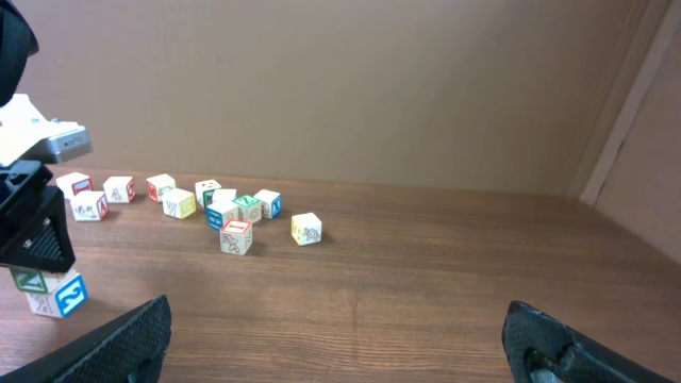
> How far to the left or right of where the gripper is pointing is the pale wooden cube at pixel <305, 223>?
About 4.2 cm left.
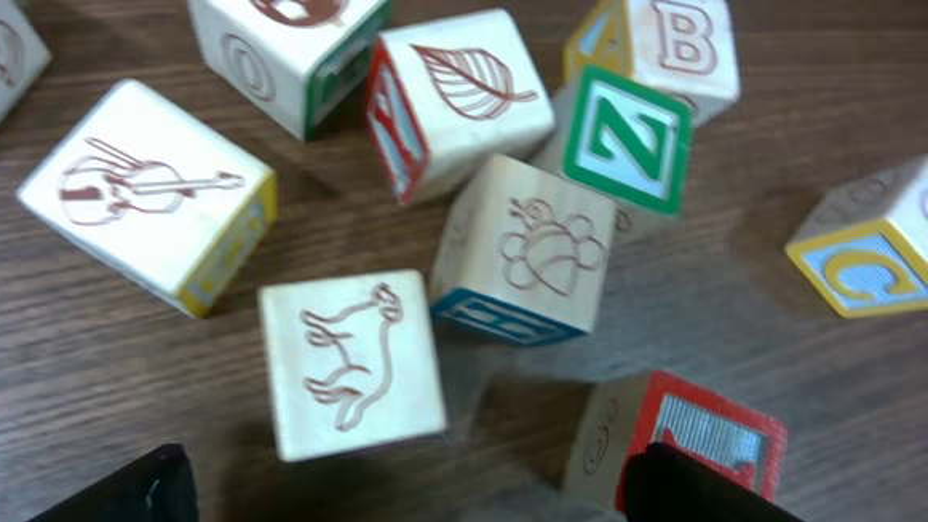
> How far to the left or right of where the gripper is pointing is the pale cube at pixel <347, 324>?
About 1.2 cm left.
